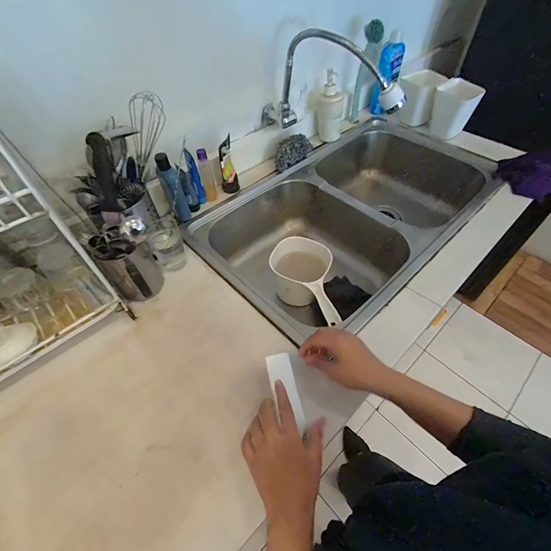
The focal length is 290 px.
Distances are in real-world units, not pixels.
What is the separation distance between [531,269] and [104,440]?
2.063 m

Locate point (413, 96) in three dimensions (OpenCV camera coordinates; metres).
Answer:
(0.408, -0.530, 0.868)

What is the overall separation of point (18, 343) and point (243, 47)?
2.601 ft

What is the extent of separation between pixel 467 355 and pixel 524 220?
81.0cm

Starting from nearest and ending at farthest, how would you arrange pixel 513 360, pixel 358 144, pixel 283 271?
pixel 283 271
pixel 358 144
pixel 513 360

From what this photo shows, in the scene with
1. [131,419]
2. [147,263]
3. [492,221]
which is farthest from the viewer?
[492,221]

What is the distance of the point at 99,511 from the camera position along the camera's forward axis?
384mm

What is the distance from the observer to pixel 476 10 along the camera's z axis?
95.9cm

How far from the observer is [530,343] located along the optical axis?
4.698 ft

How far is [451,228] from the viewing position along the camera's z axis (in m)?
0.648

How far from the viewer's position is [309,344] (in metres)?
0.442

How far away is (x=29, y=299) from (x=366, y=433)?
116.8cm

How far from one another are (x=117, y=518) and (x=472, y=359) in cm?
167.2

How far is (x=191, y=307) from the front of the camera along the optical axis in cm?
57.0

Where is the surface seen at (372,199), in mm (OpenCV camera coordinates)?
(358, -280, 1083)

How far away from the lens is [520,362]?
1.399m

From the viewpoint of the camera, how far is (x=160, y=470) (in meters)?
0.416

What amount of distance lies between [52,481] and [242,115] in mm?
861

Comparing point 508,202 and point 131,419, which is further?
point 508,202

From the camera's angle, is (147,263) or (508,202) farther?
(508,202)

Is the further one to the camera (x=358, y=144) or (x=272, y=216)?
(x=358, y=144)

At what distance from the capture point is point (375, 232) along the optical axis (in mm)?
730

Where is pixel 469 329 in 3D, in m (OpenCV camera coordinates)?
(1.002, 0.278, 1.490)
